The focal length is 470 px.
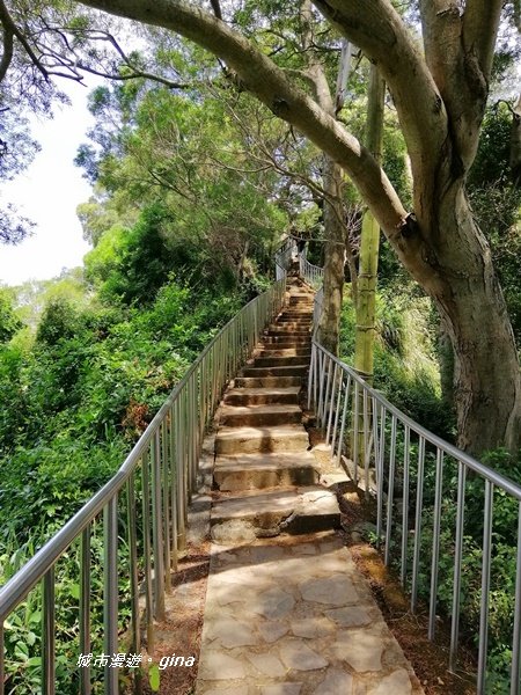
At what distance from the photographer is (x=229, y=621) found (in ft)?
8.92

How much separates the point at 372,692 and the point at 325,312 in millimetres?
5454

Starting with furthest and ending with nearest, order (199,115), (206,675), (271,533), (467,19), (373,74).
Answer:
(199,115) → (373,74) → (271,533) → (467,19) → (206,675)

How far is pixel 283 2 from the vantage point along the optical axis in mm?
5871

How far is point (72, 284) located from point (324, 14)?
71.4 feet

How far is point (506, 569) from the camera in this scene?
8.48ft

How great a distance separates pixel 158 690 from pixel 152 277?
12979 mm

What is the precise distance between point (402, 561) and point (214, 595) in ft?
3.97

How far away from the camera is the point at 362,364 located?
16.8ft

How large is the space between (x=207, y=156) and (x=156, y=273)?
7069 mm

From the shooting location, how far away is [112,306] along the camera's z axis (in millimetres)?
13414

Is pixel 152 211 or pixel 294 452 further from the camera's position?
pixel 152 211

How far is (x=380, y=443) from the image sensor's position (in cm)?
350

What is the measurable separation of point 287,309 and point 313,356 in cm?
788

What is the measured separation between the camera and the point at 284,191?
9469 millimetres

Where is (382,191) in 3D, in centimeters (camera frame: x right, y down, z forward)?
(92, -117, 352)

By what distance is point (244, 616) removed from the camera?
9.05ft

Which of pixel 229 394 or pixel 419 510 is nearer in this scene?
pixel 419 510

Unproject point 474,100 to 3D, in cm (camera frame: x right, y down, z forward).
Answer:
(141, -164, 310)

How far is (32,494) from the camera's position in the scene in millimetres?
4059

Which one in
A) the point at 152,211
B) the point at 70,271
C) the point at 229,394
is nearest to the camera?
the point at 229,394

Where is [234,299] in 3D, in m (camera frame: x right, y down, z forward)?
(-0.68, -1.26, 12.27)

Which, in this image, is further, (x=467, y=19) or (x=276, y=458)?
(x=276, y=458)
